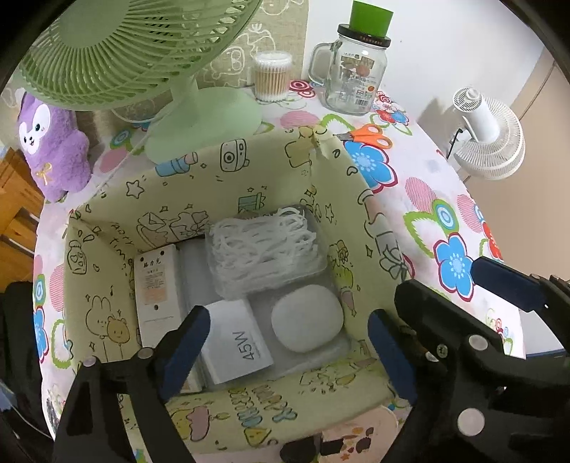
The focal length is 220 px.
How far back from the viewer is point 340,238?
5.53 inches

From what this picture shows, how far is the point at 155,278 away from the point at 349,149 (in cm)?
25.9

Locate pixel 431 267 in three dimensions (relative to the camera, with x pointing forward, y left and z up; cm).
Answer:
(19.6, -15.8, -3.5)

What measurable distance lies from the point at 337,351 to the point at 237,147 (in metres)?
0.161

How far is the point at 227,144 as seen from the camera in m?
0.118

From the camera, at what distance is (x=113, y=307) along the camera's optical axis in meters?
0.116

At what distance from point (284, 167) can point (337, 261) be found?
76 mm

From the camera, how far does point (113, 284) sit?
0.412ft

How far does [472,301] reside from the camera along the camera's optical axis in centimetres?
18.0

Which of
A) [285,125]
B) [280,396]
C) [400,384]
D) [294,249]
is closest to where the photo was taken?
[400,384]

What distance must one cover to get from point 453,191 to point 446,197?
2.8cm

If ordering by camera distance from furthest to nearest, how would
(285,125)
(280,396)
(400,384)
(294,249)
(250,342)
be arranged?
(285,125)
(294,249)
(250,342)
(280,396)
(400,384)

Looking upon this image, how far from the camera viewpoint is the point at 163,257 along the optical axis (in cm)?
16.0

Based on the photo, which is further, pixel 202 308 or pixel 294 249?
pixel 294 249

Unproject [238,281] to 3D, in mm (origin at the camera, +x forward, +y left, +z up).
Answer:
(149, 33, -35)

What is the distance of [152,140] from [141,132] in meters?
0.068

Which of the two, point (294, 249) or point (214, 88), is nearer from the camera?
point (294, 249)

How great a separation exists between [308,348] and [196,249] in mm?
126

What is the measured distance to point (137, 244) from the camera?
0.491 feet

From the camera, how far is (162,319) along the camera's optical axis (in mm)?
139

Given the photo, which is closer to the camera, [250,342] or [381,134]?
[250,342]

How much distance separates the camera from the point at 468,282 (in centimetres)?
18.9

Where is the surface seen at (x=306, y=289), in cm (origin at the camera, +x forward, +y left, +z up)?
(15.9, -1.6, -4.4)
